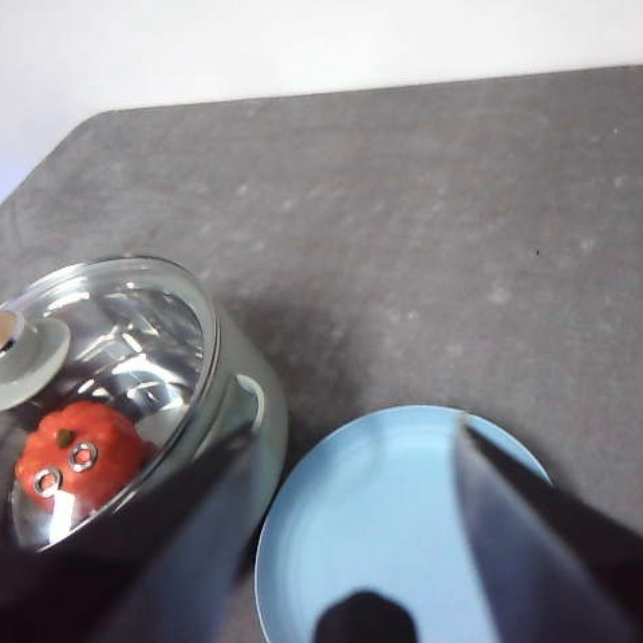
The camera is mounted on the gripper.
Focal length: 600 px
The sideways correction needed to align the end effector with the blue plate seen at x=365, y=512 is 7 mm right.
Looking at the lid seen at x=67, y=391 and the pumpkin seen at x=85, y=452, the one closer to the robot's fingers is the pumpkin.
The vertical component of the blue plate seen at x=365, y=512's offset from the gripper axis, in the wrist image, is 205 mm down.
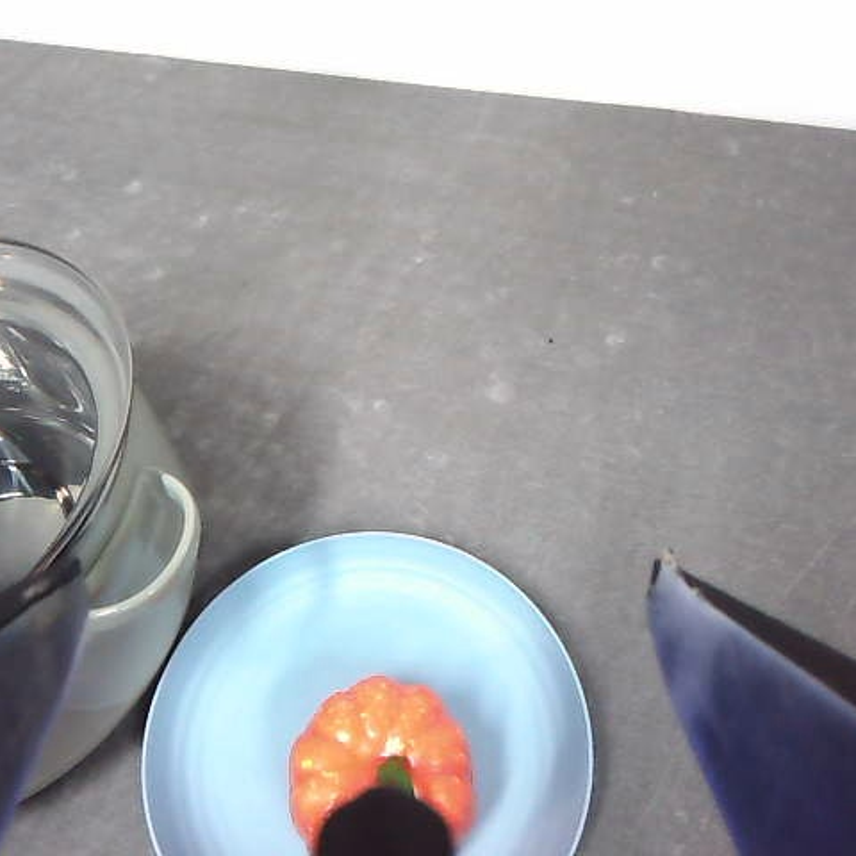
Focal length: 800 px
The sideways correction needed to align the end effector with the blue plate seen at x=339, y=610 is 16 mm left.
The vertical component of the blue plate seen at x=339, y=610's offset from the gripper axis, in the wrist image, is 167 mm down.
